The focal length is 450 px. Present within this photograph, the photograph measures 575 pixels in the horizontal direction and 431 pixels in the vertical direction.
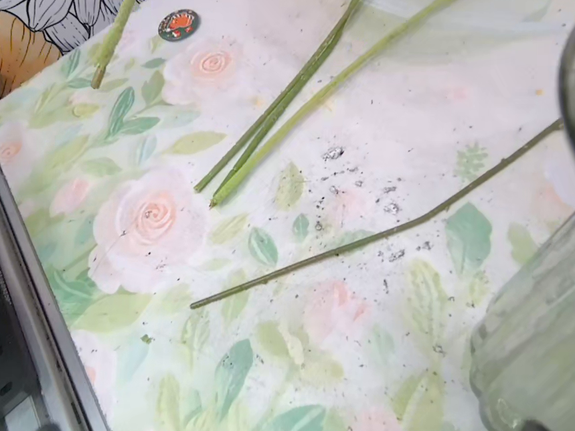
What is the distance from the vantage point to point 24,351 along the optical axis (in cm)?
34.5

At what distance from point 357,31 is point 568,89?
0.380 metres

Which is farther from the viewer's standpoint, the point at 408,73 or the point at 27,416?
the point at 408,73

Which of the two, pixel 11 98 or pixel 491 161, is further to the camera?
pixel 11 98

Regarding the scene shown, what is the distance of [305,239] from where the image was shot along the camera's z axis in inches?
13.39

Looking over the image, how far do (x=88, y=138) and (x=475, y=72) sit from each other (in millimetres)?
378

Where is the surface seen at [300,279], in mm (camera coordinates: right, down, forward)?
(10, 43, 325)

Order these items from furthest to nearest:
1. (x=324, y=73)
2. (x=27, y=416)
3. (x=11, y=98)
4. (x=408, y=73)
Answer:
(x=11, y=98)
(x=324, y=73)
(x=408, y=73)
(x=27, y=416)

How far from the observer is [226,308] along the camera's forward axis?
12.94 inches

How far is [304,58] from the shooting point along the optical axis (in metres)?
0.442

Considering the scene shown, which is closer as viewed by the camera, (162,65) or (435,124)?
(435,124)

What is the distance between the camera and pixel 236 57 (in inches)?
18.44

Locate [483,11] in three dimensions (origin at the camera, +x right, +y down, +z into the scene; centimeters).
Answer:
(18.5, -18.0, 41.4)

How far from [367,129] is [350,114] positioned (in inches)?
0.89

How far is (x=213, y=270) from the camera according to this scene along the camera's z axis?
13.64 inches

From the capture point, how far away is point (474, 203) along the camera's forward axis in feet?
1.053

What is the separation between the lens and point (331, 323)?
11.97 inches

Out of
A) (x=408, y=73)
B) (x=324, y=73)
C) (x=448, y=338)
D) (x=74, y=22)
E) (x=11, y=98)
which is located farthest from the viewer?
(x=74, y=22)

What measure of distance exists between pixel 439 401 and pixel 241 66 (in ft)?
1.112

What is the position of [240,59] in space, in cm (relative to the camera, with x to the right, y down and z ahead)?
(-4.9, -15.3, 46.4)

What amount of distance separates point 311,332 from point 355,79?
0.731ft

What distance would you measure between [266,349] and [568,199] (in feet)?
0.742

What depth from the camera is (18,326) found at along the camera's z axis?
0.358 m
